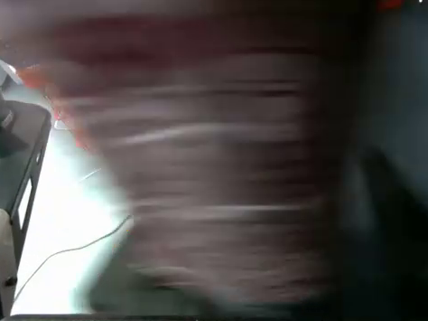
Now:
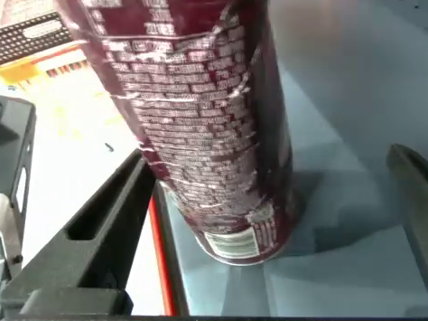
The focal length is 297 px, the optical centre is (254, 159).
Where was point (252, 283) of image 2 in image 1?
out of view
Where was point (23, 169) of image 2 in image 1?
[28, 181]
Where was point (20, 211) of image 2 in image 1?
[20, 227]
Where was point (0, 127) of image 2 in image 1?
[11, 136]
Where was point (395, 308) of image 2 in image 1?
out of view
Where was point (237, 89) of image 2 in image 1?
moved
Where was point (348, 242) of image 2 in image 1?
out of view
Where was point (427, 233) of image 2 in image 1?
on the gripper
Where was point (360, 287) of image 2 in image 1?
out of view
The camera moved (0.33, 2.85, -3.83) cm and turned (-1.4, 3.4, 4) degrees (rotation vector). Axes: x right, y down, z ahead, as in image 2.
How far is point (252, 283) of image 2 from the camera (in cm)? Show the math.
In image 1: out of view, so can't triangulate
Depth ≈ 18.1 cm
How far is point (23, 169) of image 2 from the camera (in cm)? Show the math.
In image 1: (28, 181)
Lens distortion: small
Without the rotation = (28, 181) rotated by (1.4, -3.4, -4) degrees = (1, 192)
Shift in y = 192 - 169 = 23 px
Pixels from centre = 192 - 159 = 33 px
Depth = (focal length × move down - pixels from centre × move ahead) / shift = (297 × 2.85 - 33 × (-3.83)) / 23 = (846.45 - (-126.39)) / 23 = 972.84 / 23 = 42.3 cm
